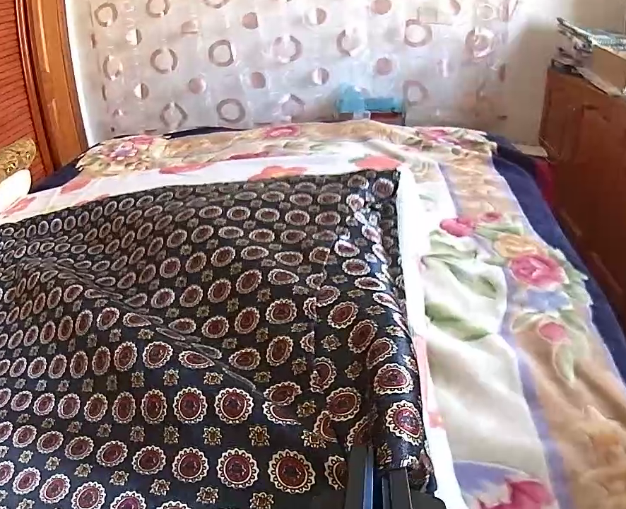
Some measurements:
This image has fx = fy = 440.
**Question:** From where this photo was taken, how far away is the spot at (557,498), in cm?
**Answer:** ~34 cm.

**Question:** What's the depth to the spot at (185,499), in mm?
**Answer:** ~146 mm.

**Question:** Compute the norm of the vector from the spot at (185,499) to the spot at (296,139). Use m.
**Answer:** ~1.35 m.

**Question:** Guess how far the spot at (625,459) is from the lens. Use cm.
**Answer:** ~36 cm.

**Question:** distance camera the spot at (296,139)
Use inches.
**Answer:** ~56 in.

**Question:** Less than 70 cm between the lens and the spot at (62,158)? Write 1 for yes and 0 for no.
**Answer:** 0

